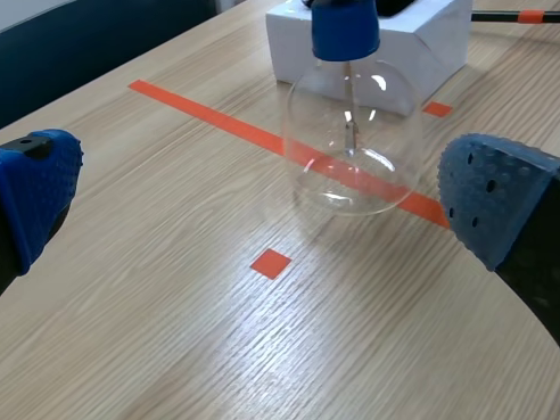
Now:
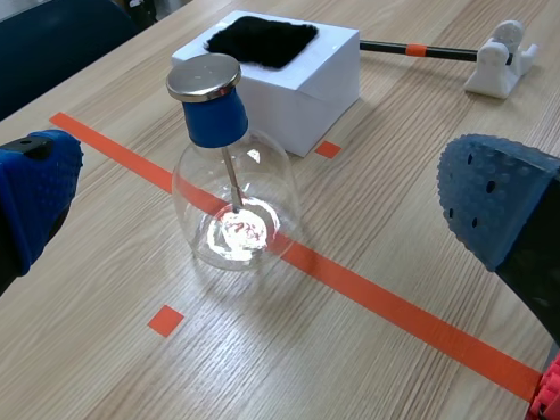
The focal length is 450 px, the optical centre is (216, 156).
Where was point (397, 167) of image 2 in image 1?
[523, 125]
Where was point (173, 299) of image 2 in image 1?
[277, 243]
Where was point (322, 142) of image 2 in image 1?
[430, 103]
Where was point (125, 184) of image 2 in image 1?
[213, 140]
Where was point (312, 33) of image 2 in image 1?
out of view
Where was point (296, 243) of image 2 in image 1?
[414, 192]
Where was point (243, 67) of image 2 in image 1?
hidden
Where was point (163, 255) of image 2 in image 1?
[261, 202]
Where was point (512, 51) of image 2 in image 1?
out of view
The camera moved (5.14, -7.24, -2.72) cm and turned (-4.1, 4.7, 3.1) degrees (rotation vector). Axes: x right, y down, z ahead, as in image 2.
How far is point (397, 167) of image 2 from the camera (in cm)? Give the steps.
In image 1: (523, 125)
Lens distortion: small
With the camera's turn undone = (523, 125) rotated by (4.1, -4.7, -3.1) degrees = (471, 80)
Shift in y = 80 − 167 = -87 px
Pixels from centre = 80 − 156 = -76 px
Depth = (focal length × move down − pixels from centre × move ahead) / shift = (450 × (-7.24) − (-76) × (-2.72)) / (-87) = (-3258 − 206.72) / (-87) = -3464.72 / (-87) = 39.8 cm
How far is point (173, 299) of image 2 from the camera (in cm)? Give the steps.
In image 1: (277, 243)
Lens distortion: small
With the camera's turn undone = (277, 243) rotated by (4.1, -4.7, -3.1) degrees = (243, 207)
Shift in y = 207 − 299 = -92 px
Pixels from centre = 207 − 156 = 51 px
Depth = (focal length × move down − pixels from centre × move ahead) / shift = (450 × (-7.24) − 51 × (-2.72)) / (-92) = (-3258 − (-138.72)) / (-92) = -3119.28 / (-92) = 33.9 cm
